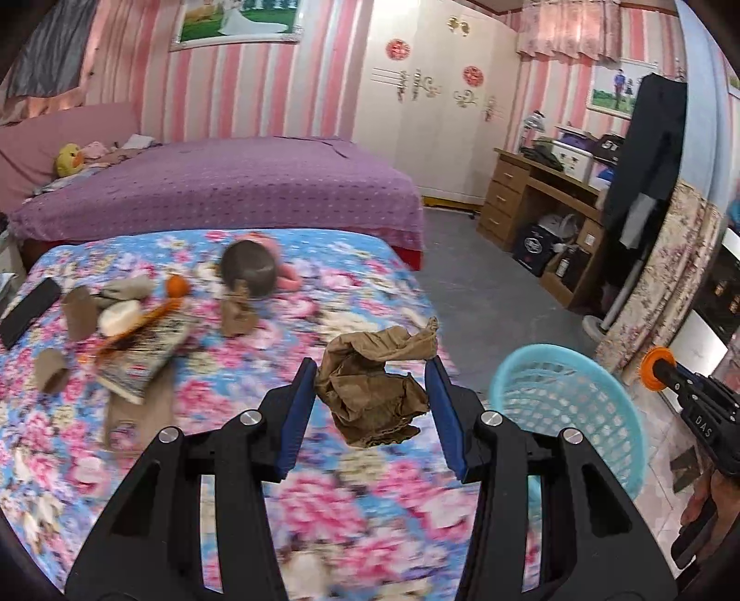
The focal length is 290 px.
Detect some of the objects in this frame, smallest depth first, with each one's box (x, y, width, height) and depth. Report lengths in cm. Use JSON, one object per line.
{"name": "orange fruit", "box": [166, 275, 25, 23], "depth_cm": 29.8}
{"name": "light blue plastic basket", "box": [489, 344, 157, 176], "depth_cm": 35.3}
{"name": "brown wooden desk", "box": [477, 148, 128, 159], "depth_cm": 174.6}
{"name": "white wardrobe", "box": [353, 0, 167, 204], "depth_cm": 194.0}

